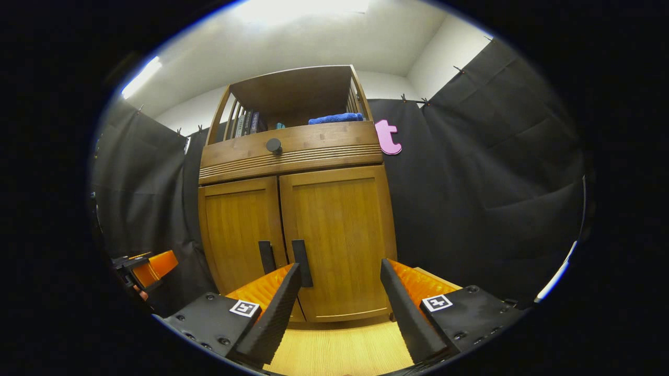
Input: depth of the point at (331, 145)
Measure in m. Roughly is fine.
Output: 0.43 m.
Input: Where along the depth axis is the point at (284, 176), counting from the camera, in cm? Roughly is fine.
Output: 42 cm.
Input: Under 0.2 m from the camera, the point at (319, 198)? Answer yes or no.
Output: No.
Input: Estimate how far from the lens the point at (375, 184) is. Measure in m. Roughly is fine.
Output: 0.42 m.
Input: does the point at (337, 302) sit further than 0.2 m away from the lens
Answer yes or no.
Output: Yes.
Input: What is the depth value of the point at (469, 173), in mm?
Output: 778 mm.
